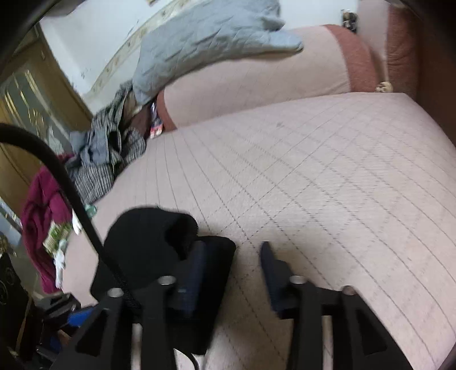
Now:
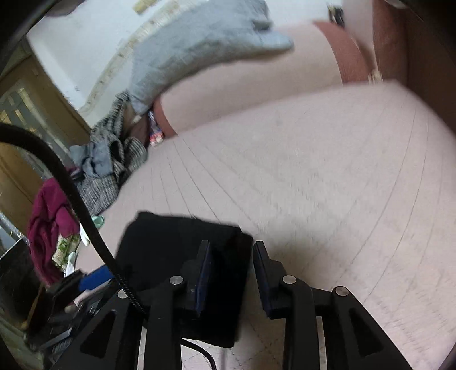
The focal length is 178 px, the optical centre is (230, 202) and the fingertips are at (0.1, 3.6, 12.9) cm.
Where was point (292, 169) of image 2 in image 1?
[289, 174]
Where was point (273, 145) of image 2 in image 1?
[271, 148]
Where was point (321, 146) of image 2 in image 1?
[322, 153]
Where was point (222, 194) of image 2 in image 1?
[213, 193]
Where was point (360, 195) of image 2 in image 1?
[359, 207]
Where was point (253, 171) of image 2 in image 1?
[248, 172]
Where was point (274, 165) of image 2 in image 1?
[270, 168]
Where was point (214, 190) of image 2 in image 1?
[206, 189]
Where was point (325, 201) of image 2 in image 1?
[321, 209]
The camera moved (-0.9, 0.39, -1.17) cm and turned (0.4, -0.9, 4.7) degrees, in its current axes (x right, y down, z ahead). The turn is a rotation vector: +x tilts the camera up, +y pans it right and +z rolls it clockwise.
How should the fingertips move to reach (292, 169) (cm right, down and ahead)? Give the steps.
In image 1: (289, 174)
Lens distortion: small
Without the rotation = (289, 174) rotated by (-0.4, 0.9, -4.7) degrees = (290, 170)
Shift in x = 290 - 292 = -2 px, too small to triangulate
Depth ≈ 24.9 cm
Right of the camera ≈ 9.2 cm
Down from the camera ≈ -4.8 cm
From the fingertips = (right, down, depth) - fingertips = (9.2, -4.8, 24.9) - (0.1, 3.6, 12.9) = (9.1, -8.4, 12.0) cm
Between the fingers? no
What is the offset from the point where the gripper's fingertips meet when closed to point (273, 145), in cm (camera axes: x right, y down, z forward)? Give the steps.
In image 1: (271, 148)
Lens distortion: small
Without the rotation = (271, 148) rotated by (-0.4, 0.9, -4.7) degrees = (269, 146)
Shift in x = 269 - 273 = -4 px, too small to triangulate
Depth ≈ 30.4 cm
Right of the camera ≈ 7.7 cm
Down from the camera ≈ -10.2 cm
From the fingertips = (right, down, depth) - fingertips = (7.7, -10.2, 30.4) - (0.1, 3.6, 12.9) = (7.6, -13.8, 17.5) cm
Between the fingers? no
